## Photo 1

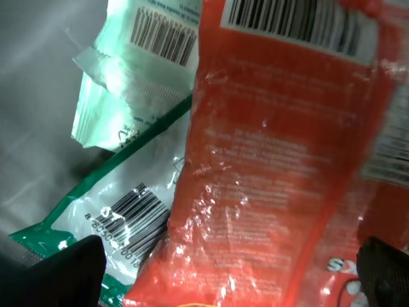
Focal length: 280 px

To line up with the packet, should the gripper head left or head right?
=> left
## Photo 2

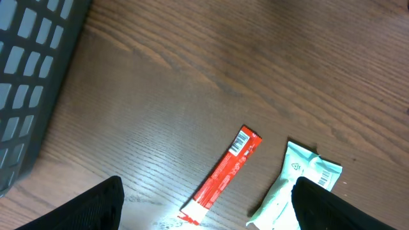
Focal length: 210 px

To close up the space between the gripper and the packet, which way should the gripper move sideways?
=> right
